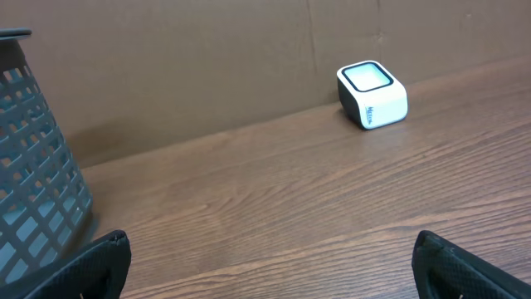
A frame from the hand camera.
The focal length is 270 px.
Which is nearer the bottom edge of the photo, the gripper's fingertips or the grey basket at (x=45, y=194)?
the gripper's fingertips

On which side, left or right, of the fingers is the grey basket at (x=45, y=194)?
left

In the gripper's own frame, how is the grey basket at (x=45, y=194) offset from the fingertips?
left 10.2in, down 4.4in, forward 7.3in

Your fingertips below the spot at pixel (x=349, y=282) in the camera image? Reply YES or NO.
NO

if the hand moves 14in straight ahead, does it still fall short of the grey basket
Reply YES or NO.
NO

